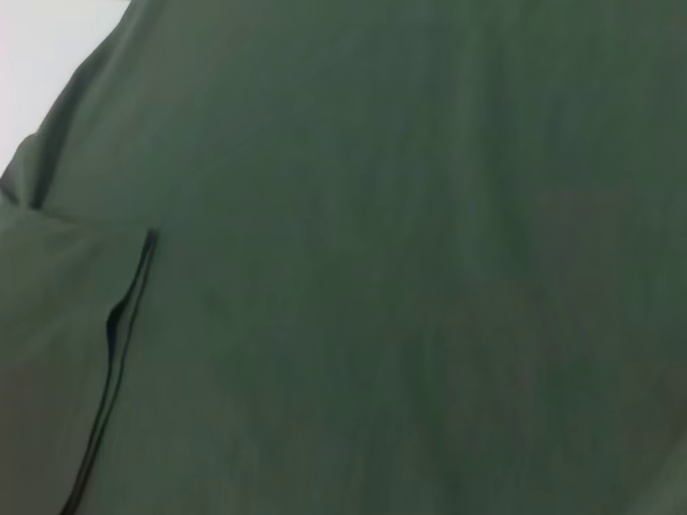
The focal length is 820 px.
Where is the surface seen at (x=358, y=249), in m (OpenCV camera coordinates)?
(0.007, -0.004, 0.376)

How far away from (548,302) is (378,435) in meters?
0.09

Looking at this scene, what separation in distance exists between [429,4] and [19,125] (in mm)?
272

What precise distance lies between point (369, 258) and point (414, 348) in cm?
5.3

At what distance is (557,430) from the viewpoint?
29.6 centimetres

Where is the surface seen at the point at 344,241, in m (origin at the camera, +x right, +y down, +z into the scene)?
(0.001, -0.008, 0.382)

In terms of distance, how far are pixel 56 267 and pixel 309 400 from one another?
17.3cm

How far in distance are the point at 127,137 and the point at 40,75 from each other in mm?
116

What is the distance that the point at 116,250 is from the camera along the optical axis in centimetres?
42.9

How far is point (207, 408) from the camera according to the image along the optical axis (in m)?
0.36

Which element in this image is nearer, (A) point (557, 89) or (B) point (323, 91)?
(A) point (557, 89)

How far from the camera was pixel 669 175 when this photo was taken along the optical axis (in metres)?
0.34

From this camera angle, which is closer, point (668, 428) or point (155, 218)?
point (668, 428)

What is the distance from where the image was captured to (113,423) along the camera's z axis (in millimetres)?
374

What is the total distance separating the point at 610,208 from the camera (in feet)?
1.11

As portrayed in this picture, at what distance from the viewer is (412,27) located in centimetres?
44.5

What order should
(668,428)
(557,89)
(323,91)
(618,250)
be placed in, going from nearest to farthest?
1. (668,428)
2. (618,250)
3. (557,89)
4. (323,91)

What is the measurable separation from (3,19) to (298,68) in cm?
27.5

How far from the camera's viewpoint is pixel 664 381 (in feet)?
0.96

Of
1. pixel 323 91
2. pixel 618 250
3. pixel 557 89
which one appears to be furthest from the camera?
pixel 323 91

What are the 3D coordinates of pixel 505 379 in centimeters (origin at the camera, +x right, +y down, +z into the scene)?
(6.2, 4.7, 31.4)

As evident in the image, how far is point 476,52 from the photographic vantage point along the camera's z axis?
0.42m

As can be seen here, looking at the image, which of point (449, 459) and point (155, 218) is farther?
point (155, 218)
